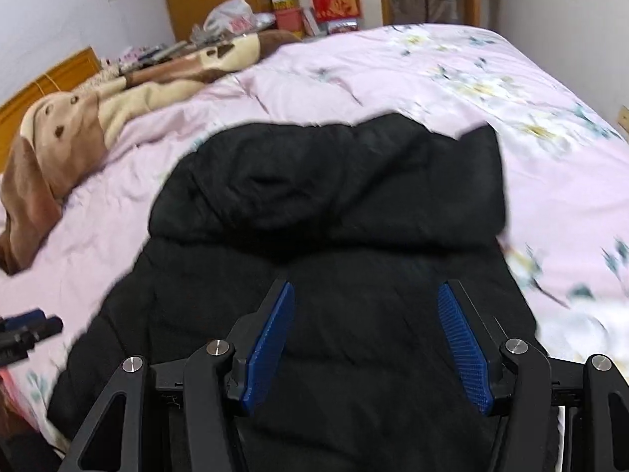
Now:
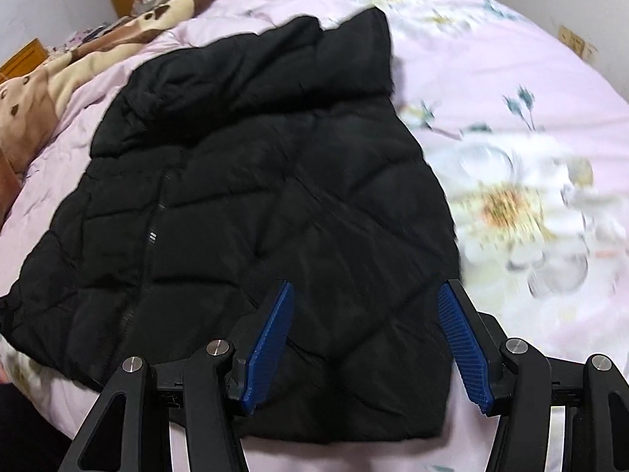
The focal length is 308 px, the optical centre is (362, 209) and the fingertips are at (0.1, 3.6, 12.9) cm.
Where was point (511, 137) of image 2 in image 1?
[609, 306]
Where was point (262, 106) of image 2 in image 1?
[369, 241]
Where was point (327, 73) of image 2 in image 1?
[445, 215]
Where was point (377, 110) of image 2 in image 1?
[493, 267]
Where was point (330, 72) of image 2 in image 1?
[448, 214]
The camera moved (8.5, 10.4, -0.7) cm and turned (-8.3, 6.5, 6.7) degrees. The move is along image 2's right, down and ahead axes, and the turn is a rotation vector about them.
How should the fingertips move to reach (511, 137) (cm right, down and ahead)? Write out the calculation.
Match in image 1: (609, 306)
Lens distortion: too large to triangulate
Depth ≈ 27.2 cm
Right of the camera ≈ 14.6 cm
Down from the camera ≈ -7.1 cm
From the fingertips = (right, down, depth) - fingertips = (14.6, -7.1, 27.2) - (0.1, 3.6, 12.9) = (14.5, -10.7, 14.3) cm
Between the fingers? no
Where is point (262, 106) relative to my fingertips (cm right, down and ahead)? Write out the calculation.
Match in image 1: (369, 241)
Lens distortion: too large to triangulate
Depth ≈ 31.8 cm
Right of the camera ≈ -11.3 cm
Down from the camera ≈ -11.6 cm
From the fingertips = (right, down, depth) - fingertips = (-11.3, -11.6, 31.8) - (0.1, 3.6, 12.9) = (-11.4, -15.2, 18.9) cm
Between the fingers? no
